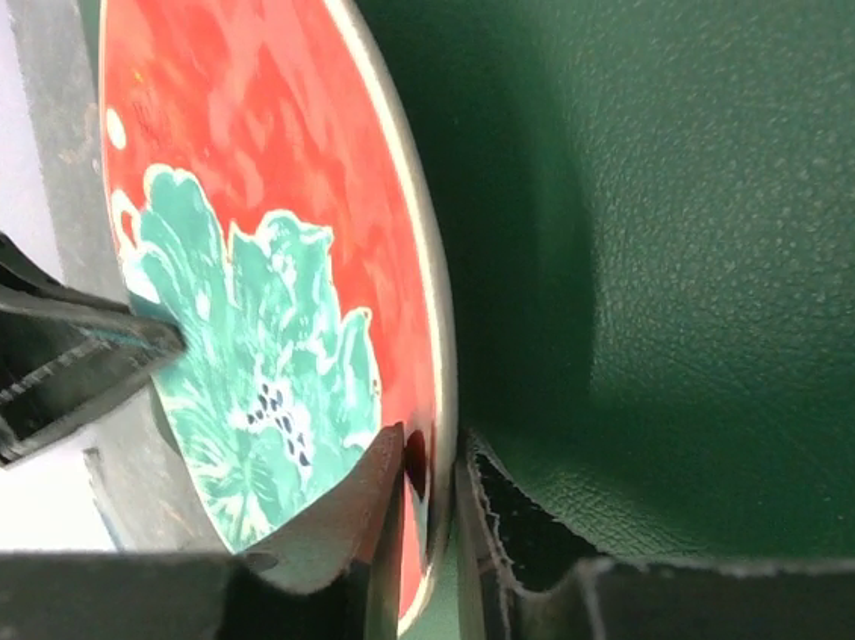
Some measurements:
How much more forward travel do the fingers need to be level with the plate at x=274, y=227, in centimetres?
7.1 cm

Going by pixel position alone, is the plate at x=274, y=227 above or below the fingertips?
above

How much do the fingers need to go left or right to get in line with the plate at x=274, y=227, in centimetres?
4.5 cm to the left

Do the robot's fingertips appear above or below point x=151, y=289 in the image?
below

